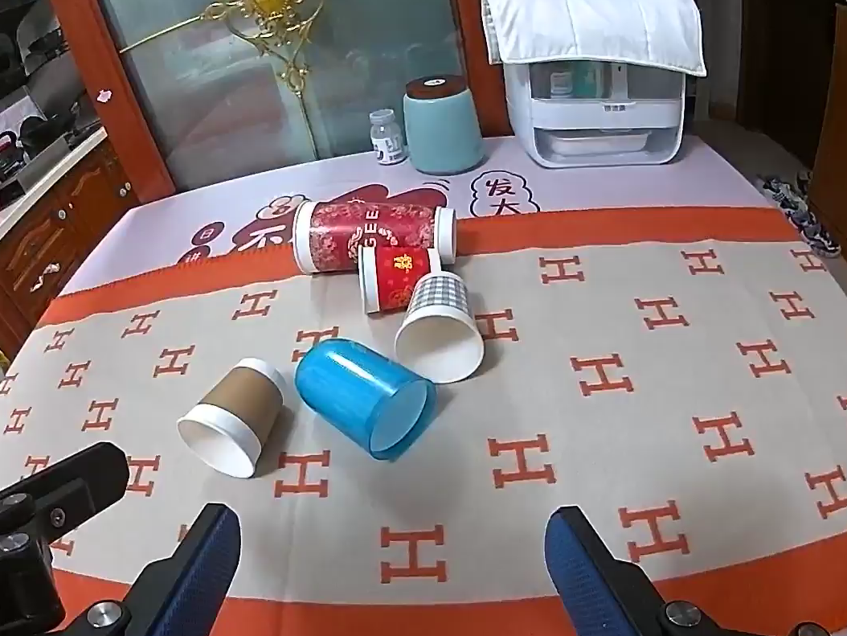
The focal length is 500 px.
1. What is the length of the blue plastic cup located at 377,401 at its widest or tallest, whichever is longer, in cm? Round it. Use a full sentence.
End to end, the blue plastic cup located at 377,401 spans about 12 cm.
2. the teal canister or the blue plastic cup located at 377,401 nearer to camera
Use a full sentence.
Between the teal canister and the blue plastic cup located at 377,401, the one that comes first in depth is the blue plastic cup.
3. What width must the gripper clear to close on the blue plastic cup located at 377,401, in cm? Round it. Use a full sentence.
Side to side, the width of the blue plastic cup located at 377,401 is about 7 cm.
